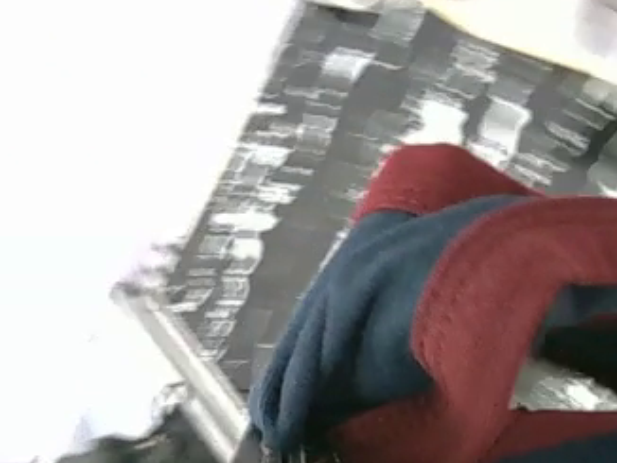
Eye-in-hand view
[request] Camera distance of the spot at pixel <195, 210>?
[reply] 782mm.
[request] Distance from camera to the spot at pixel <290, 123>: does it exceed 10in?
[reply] Yes.
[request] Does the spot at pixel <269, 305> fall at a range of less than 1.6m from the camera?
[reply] Yes.
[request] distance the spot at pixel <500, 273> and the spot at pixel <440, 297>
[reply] 10mm.
